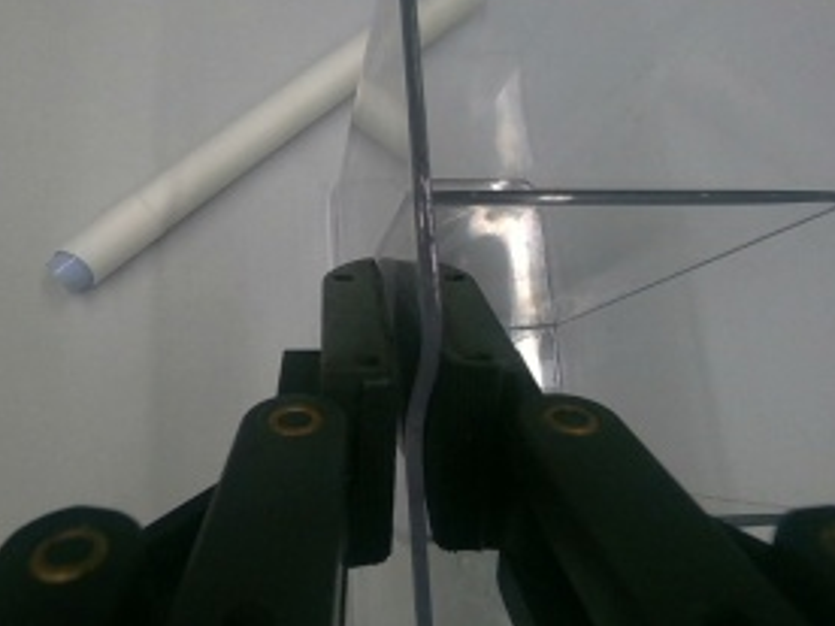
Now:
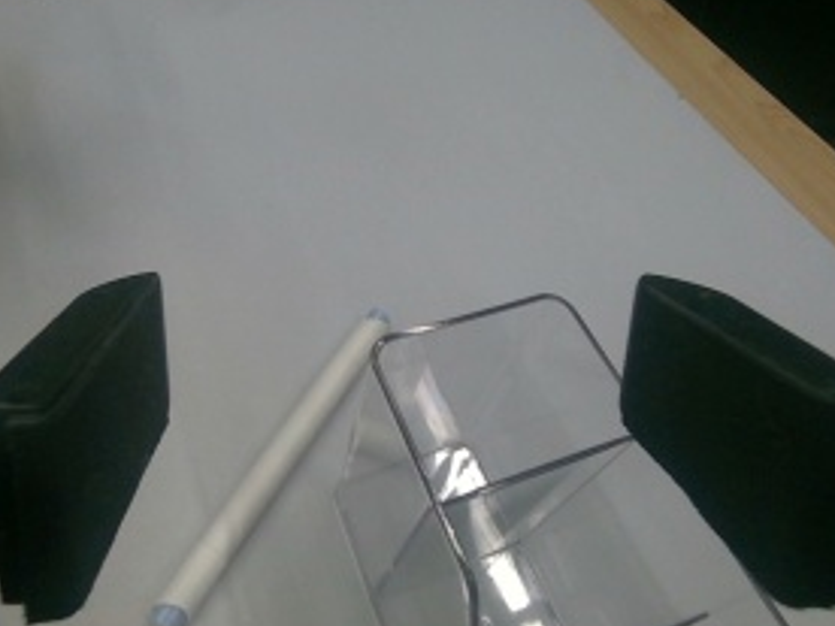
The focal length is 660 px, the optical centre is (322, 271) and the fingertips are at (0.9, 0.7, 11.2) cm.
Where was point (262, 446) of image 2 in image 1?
[256, 107]
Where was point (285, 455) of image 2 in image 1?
[280, 121]
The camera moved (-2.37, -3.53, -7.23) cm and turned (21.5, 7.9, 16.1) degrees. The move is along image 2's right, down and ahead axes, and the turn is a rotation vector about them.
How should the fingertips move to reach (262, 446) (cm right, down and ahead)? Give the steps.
In image 1: (256, 107)
Lens distortion: small
With the camera's turn undone = (256, 107) rotated by (-21.5, -7.9, -16.1) degrees = (155, 393)
Parallax in x = 155 - 262 = -107 px
Pixels from centre = 155 - 322 = -167 px
Depth = (focal length · move right - pixels from centre · move ahead) / parallax = (660 · (-2.37) - (-167) · (-7.23)) / (-107) = (-1564.2 - 1207.41) / (-107) = -2771.61 / (-107) = 25.9 cm
Right of the camera = (x - centre x) · depth / focal length = (262 - 322) · 25.9 / 660 = -2.4 cm
Down from the camera = (y - centre y) · depth / focal length = (446 - 271) · 25.9 / 660 = 6.9 cm
Offset = (right, down, depth) - fingertips = (-2.4, 6.9, 25.9) - (0.9, 0.7, 11.2) = (-3.3, 6.2, 14.7) cm
Is that point where the fingertips would close? no
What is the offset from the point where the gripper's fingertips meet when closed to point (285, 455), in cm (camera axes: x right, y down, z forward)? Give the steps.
In image 1: (280, 121)
Lens distortion: small
With the camera's turn undone = (280, 121) rotated by (-21.5, -7.9, -16.1) degrees = (183, 399)
Parallax in x = 183 - 285 = -102 px
Pixels from centre = 183 - 322 = -139 px
Depth = (focal length · move right - pixels from centre · move ahead) / parallax = (660 · (-2.37) - (-139) · (-7.23)) / (-102) = (-1564.2 - 1004.97) / (-102) = -2569.17 / (-102) = 25.2 cm
Right of the camera = (x - centre x) · depth / focal length = (285 - 322) · 25.2 / 660 = -1.4 cm
Down from the camera = (y - centre y) · depth / focal length = (455 - 271) · 25.2 / 660 = 7.0 cm
Offset = (right, down, depth) - fingertips = (-1.4, 7.0, 25.2) - (0.9, 0.7, 11.2) = (-2.3, 6.3, 14.0) cm
Is that point where the fingertips would close? no
